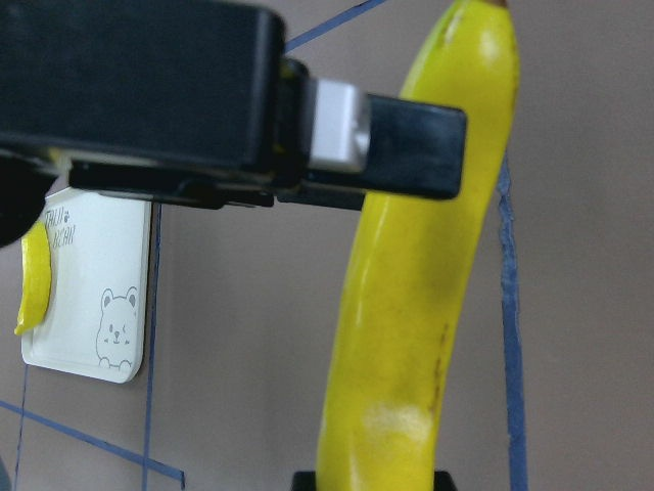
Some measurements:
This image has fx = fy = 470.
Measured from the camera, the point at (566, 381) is 24.9 centimetres away.
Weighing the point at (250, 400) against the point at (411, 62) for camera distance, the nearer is the point at (411, 62).
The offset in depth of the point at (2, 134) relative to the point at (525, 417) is -18.1 centimetres.
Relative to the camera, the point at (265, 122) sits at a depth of 8.4 centimetres.
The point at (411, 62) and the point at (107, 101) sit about 29.6 centimetres from each other.
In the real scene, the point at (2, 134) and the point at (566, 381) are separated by 26.4 centimetres, point to point.
